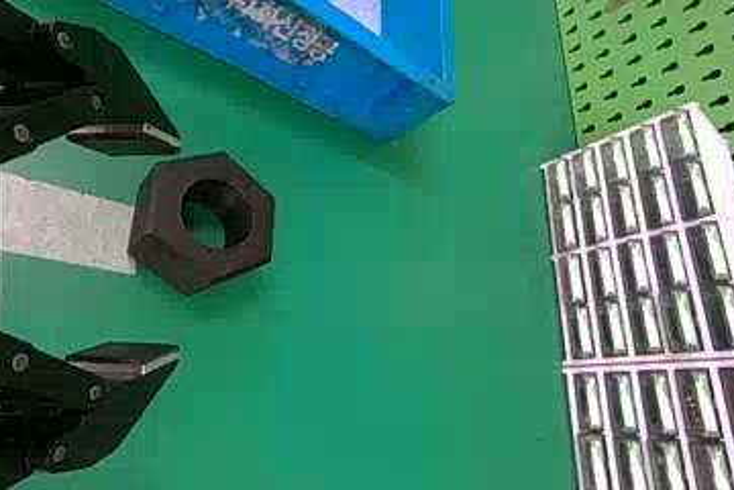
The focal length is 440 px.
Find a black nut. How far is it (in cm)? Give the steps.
Location: (206, 180)
Edges: (131, 236), (272, 212)
Size in pixels = √((272 - 131)² + (236 - 212)²) = 143 px
Actual size ≈ 9.3 cm
Depth = focal length · actual size / size in pixels = 440 · 9.3 / 143 = 28.6 cm
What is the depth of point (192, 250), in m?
0.277
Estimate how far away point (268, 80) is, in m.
0.407
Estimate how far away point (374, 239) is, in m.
0.452
